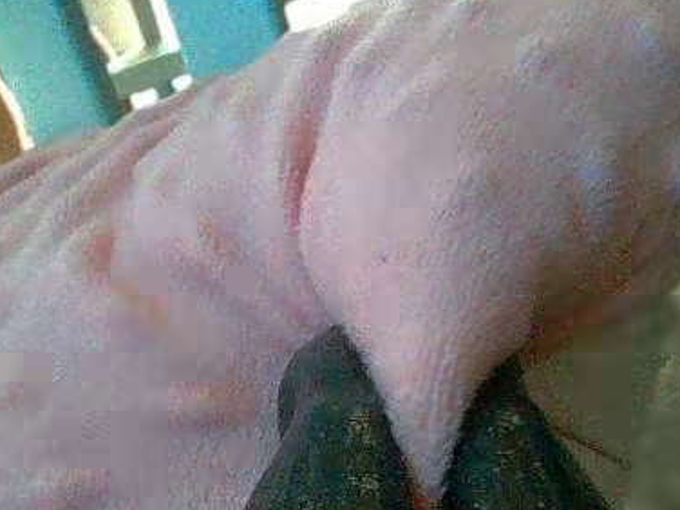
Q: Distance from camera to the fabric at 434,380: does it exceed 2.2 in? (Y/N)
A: Y
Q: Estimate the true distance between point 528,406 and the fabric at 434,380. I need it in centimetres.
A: 0.9 cm
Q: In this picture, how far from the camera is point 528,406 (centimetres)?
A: 6.9 cm
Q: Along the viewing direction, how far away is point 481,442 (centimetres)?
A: 6.8 cm
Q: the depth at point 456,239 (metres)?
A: 0.079 m
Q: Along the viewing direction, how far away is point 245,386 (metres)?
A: 0.104 m
